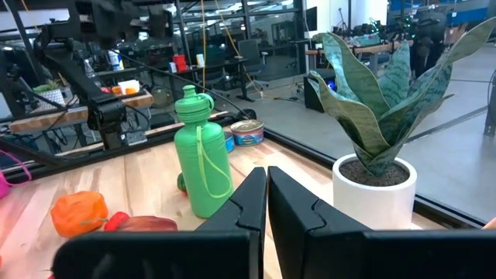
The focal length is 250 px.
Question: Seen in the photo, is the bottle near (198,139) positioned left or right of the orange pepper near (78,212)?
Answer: right

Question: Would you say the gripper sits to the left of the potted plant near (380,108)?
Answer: yes

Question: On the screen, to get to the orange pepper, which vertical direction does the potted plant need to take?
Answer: down

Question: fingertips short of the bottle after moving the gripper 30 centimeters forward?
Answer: no

